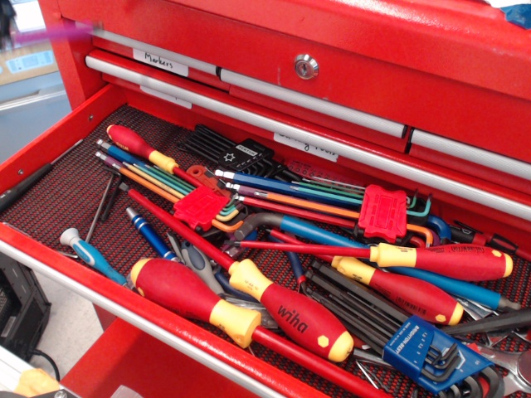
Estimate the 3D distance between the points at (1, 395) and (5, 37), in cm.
21.7
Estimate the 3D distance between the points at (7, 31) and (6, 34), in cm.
0.2
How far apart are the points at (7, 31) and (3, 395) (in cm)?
22.0
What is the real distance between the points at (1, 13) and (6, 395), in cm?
22.3
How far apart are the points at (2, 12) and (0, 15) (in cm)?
0.3
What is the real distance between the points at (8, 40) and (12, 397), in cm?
21.8
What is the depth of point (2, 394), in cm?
26.2
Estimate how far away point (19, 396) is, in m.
0.26
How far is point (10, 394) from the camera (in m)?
0.26
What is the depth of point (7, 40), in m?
0.32
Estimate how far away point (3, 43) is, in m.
0.32
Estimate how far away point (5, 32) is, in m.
0.32
